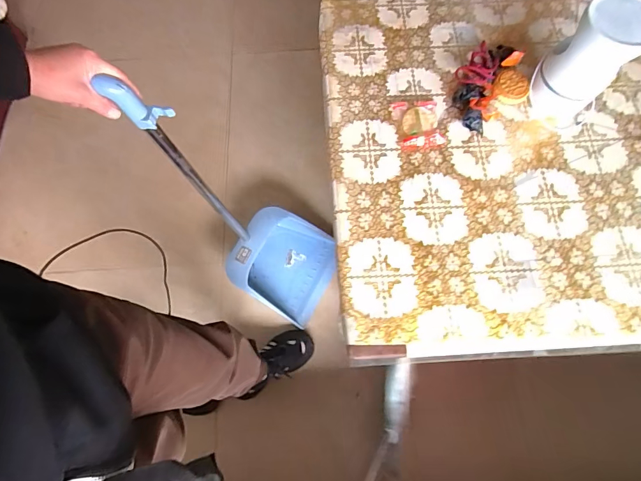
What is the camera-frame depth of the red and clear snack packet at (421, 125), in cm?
79.7
